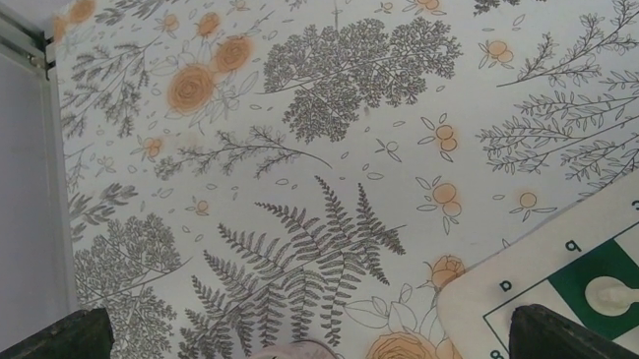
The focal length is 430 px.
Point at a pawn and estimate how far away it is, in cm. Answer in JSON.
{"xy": [609, 296], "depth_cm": 18.3}
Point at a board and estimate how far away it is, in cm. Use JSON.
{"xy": [592, 244], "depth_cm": 21.0}
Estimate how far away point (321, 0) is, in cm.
30.4
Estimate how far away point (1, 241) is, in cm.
34.0
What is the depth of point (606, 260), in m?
0.206
